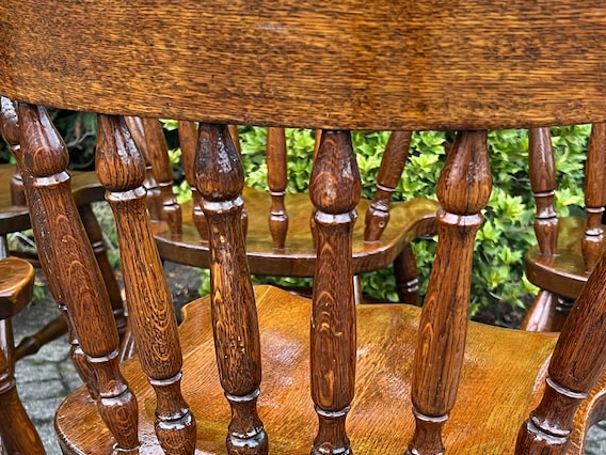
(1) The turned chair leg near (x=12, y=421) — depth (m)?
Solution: Around 1.269 m
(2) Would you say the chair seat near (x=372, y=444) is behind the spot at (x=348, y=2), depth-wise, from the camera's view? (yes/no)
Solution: Yes
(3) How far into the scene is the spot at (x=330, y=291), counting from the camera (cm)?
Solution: Around 74.5 cm
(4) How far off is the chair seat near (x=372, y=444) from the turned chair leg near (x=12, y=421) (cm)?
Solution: Around 53.8 cm
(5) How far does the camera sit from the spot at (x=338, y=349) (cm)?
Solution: Around 75.7 cm
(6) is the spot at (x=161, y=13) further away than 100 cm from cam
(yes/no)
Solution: No
